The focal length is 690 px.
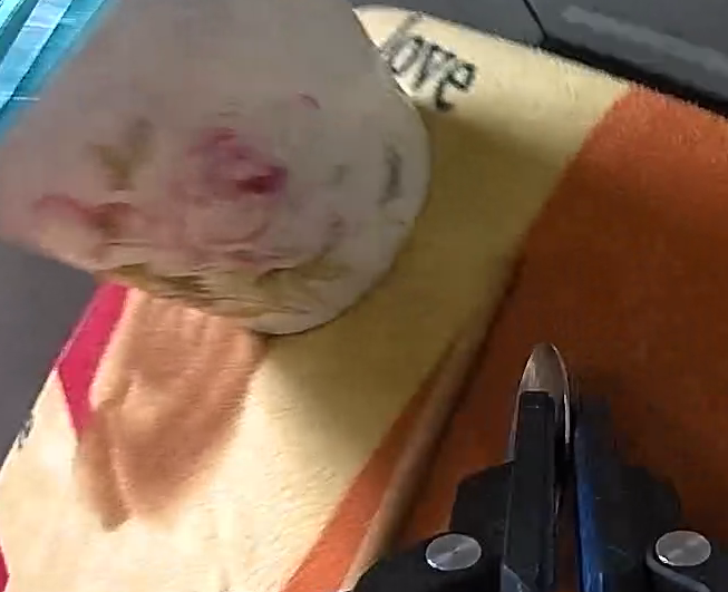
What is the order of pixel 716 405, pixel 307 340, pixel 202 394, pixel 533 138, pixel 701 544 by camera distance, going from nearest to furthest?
pixel 701 544 → pixel 716 405 → pixel 533 138 → pixel 307 340 → pixel 202 394

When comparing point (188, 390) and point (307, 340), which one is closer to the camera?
point (307, 340)

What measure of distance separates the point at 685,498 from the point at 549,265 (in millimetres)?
66

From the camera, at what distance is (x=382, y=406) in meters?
0.176

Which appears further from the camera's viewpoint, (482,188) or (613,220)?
(482,188)

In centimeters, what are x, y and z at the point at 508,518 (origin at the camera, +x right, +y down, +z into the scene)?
(1.8, 3.0, 8.8)

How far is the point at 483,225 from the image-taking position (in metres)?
0.179

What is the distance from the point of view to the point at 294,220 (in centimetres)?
16.3

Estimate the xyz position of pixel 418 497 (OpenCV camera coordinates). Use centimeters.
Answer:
(1.1, 4.8, 15.9)

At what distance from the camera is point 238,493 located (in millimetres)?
197

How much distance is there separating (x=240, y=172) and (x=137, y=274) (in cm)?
3.9

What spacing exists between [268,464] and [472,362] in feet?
0.229

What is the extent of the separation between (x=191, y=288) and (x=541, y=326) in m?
0.087

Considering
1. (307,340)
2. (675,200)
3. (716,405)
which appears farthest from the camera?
(307,340)

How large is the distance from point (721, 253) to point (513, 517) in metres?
0.084

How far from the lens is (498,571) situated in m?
0.080

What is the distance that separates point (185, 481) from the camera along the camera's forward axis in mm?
214

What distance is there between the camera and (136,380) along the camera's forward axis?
0.825ft

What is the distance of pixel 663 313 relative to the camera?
0.138m

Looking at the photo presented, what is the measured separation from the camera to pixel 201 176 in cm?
14.1

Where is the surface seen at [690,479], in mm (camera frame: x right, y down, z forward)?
(63, 38, 122)

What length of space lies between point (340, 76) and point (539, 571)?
12.1cm

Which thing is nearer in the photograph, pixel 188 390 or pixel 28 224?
pixel 28 224
